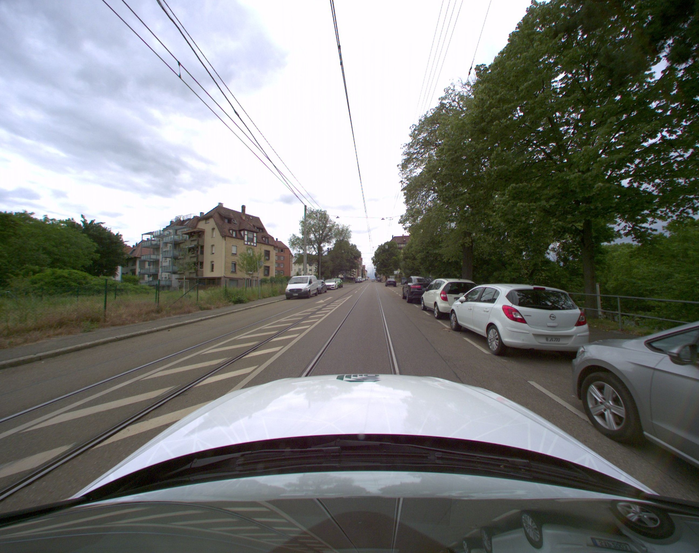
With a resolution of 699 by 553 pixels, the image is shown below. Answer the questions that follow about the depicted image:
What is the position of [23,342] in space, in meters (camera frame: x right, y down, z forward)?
(-7.98, 1.60, 6.31)

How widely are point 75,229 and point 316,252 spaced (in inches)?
1811

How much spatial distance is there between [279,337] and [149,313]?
21.9 feet

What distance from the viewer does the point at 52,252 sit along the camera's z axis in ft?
130

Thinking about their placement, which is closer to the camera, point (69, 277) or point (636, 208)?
point (636, 208)

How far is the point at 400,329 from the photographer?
775cm

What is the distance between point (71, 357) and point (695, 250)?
26.3m

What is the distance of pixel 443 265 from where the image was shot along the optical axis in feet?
87.3

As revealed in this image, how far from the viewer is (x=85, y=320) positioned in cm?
812

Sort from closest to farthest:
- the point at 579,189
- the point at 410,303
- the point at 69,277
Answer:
the point at 579,189 → the point at 410,303 → the point at 69,277

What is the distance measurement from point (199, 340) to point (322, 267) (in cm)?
6645

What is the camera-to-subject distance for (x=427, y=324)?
340 inches

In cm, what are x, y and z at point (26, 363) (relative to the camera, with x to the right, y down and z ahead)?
(-648, 173, 517)

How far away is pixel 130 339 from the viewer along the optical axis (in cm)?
716

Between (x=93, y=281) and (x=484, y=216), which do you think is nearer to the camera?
(x=484, y=216)

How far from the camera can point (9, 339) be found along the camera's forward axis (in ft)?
20.1

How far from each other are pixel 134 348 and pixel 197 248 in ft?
158

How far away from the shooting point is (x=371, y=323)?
857 centimetres

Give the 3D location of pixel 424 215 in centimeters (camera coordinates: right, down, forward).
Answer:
(458, -383, 1713)

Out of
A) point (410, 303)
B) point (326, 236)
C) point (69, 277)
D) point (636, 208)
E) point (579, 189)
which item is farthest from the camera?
point (326, 236)

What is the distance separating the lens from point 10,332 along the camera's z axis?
21.4ft

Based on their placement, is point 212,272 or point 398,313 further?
point 212,272

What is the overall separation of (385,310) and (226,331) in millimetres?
6579
